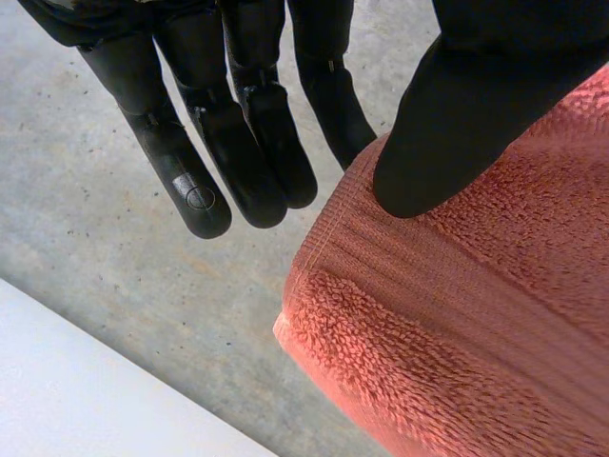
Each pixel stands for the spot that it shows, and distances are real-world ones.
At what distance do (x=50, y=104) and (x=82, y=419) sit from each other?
61.8 centimetres

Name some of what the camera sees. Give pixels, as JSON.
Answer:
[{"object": "towel", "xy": [457, 325]}]

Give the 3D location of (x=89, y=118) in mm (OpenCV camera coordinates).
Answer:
(-443, -233, 762)

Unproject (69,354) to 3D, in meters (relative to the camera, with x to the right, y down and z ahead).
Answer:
(-0.425, 0.222, 0.669)

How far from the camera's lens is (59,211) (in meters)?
0.746

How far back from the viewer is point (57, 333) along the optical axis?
695 millimetres

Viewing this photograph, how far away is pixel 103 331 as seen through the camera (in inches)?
28.35

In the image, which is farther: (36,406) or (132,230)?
(132,230)

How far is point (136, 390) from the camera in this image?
2.197 ft

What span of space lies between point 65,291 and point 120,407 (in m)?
0.260

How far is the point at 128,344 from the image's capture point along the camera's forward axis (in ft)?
2.344

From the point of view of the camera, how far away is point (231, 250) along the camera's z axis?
72.3 cm

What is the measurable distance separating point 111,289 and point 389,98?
66.7 cm

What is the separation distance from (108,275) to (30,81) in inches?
17.60

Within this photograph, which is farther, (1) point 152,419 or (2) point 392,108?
(2) point 392,108

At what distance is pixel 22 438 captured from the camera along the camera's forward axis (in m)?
0.500

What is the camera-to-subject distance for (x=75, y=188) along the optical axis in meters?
0.749

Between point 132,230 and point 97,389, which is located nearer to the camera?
point 97,389
